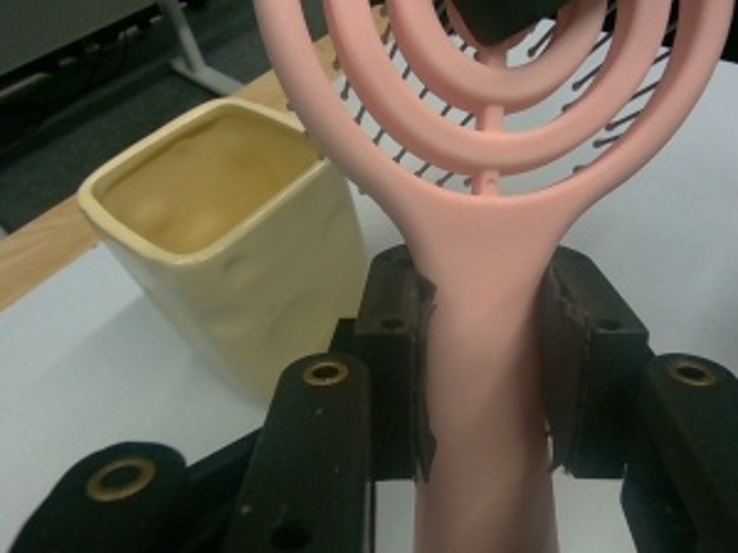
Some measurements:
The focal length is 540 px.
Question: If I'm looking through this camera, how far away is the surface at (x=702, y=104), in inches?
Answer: ~14.2 in

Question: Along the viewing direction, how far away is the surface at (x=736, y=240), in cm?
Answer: ~28.2 cm

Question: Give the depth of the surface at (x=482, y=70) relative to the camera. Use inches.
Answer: ~2.8 in

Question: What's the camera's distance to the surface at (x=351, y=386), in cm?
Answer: ~6.7 cm

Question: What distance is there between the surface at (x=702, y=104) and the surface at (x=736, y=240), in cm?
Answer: ~13.5 cm

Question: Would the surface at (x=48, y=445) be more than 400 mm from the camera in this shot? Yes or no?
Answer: no

